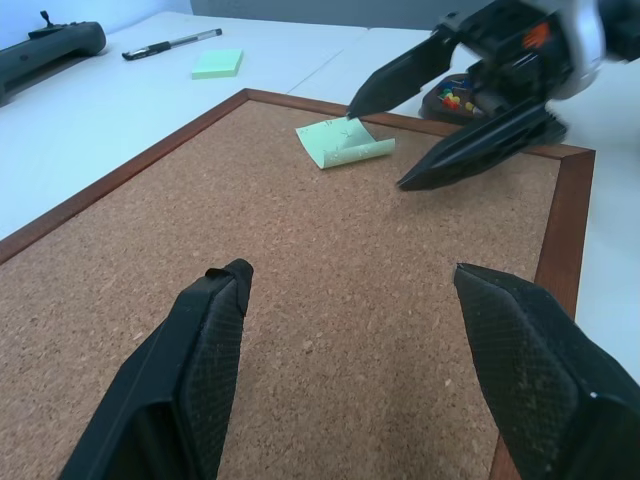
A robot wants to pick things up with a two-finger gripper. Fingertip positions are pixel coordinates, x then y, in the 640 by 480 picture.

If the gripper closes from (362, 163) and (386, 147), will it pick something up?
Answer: No

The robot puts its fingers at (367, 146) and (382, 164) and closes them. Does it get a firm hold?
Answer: Yes

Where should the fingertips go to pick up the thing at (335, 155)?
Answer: [[345, 144], [377, 174]]

